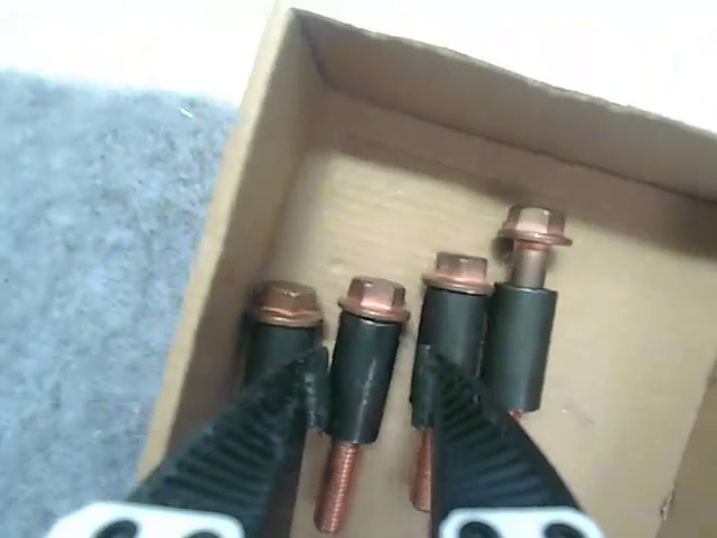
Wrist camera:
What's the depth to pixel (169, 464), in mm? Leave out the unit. 83
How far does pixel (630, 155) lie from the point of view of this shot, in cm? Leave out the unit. 13.0
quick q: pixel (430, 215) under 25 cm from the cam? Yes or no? Yes.
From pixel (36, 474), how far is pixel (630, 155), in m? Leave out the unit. 0.193
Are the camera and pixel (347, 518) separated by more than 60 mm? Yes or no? Yes.
